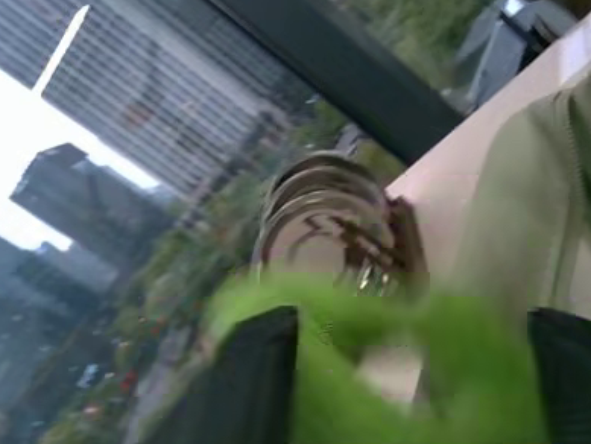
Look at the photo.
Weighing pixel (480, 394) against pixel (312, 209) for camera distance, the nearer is pixel (480, 394).
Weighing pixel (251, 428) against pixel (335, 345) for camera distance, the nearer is pixel (251, 428).
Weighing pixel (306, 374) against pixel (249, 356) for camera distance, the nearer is pixel (249, 356).
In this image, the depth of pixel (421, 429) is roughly 0.10 m.
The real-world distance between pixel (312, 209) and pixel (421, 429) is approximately 0.47 m.
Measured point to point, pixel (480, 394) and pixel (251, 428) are 0.05 m apart.
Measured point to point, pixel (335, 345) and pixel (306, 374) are 0.01 m apart.
